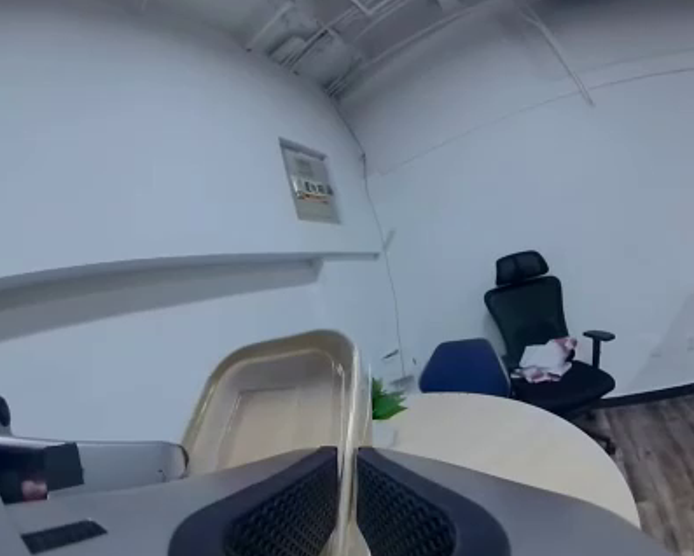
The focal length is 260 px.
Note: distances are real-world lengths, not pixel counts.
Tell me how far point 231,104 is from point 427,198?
4.602ft

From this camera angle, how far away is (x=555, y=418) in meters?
0.467

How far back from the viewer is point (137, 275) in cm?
87.3

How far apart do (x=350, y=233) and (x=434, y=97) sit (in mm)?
1250

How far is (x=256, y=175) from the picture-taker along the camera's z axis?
128.6cm

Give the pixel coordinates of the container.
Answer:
[270, 403]

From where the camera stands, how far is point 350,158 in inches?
82.72

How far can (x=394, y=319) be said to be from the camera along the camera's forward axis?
205.0cm

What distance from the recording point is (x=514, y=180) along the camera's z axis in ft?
5.065

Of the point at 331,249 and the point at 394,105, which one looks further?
the point at 394,105

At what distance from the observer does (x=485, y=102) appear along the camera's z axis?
1.594 meters

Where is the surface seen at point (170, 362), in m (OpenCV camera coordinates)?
(-0.683, 0.308, 0.878)

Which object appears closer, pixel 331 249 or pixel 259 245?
pixel 259 245

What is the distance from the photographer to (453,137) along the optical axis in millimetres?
1751

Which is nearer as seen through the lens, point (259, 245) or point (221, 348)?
point (221, 348)

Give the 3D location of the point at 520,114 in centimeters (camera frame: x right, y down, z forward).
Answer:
(113.6, -113.2, 147.1)

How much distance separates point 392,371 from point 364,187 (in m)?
1.474

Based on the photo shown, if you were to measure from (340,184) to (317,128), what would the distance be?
1.507ft
